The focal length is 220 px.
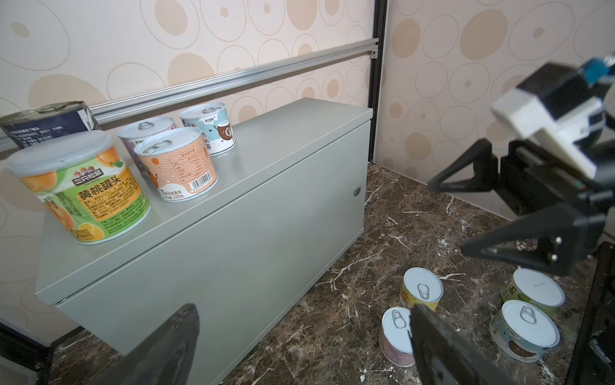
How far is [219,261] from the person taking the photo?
31.1 cm

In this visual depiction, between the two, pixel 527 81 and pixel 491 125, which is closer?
pixel 527 81

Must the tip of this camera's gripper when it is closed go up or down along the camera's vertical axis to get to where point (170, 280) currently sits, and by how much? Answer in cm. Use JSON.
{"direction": "down", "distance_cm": 5.2}

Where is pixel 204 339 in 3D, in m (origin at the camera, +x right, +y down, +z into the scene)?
(-0.161, 0.221, 0.344)

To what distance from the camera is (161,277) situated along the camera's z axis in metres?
0.26

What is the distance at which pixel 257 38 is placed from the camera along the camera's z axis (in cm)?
55.3

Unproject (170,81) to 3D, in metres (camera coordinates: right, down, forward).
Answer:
(-0.298, -0.230, 0.478)

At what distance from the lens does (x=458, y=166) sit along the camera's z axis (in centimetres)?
26.4

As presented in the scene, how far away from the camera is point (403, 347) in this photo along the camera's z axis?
0.37 m

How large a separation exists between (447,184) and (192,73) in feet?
1.82

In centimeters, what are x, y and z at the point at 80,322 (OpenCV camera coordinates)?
(-22.6, 12.3, 21.6)

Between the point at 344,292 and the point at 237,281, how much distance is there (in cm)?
28.4

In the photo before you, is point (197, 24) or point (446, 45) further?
point (446, 45)

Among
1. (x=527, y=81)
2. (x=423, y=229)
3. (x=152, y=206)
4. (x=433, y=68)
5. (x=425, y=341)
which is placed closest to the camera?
(x=425, y=341)

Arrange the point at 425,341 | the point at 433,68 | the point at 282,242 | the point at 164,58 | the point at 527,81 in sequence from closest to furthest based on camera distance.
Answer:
the point at 425,341 → the point at 527,81 → the point at 282,242 → the point at 164,58 → the point at 433,68

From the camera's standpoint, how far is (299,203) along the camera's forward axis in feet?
1.30

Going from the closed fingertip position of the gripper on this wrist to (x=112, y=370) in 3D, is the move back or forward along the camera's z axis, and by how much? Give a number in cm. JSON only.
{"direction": "back", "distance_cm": 3.4}

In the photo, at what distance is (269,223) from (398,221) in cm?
48.3

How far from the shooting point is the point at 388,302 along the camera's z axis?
0.49 m

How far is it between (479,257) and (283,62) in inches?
23.60

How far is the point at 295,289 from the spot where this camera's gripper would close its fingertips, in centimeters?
42.8

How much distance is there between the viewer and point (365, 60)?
2.666 ft

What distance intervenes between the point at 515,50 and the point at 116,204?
86.3 cm

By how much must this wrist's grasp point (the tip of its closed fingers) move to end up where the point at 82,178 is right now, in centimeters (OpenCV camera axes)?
(-20.0, -6.2, 10.0)

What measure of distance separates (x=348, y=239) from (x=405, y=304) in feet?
0.64

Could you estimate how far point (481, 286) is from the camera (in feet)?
1.64

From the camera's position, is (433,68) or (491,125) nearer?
(491,125)
